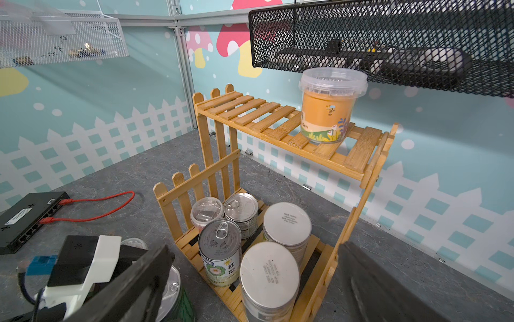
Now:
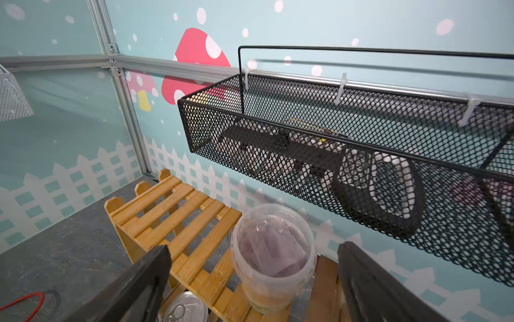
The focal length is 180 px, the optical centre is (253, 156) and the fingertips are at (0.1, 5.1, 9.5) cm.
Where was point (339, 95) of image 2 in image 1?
[391, 7]
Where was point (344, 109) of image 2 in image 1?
[394, 26]
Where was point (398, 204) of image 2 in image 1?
[445, 67]
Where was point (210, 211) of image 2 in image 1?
[268, 106]
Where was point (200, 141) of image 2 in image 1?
[260, 58]
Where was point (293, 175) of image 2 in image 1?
[344, 66]
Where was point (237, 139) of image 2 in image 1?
[293, 53]
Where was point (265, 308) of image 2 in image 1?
[322, 133]
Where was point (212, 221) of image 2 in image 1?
[270, 111]
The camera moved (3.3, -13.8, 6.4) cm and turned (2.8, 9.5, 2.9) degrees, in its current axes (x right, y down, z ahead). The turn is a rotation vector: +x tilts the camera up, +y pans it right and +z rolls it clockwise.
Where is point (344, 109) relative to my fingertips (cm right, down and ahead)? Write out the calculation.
Same point in image 1: (394, 26)
Lens distortion: small, but non-square pixels can throw off triangulation
Estimated depth ~ 28.3 cm
Right of the camera ~ 14.4 cm
Down from the camera ~ -6.9 cm
Offset = (right, down, depth) - fingertips = (14.4, -6.9, 28.3) - (0.1, 5.1, 9.5) = (14.3, -12.0, 18.8) cm
Would closing now pinch that exact spot? no
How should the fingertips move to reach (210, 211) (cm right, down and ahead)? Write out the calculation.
Same point in image 1: (268, 106)
Lens distortion: small, but non-square pixels can throw off triangulation
Estimated depth ~ 25.2 cm
Right of the camera ~ -6.1 cm
Down from the camera ~ 7.3 cm
Offset = (right, down, depth) - fingertips = (-6.1, 7.3, 25.2) - (0.1, 5.1, 9.5) = (-6.2, 2.2, 15.7) cm
Would closing now pinch that exact spot? no
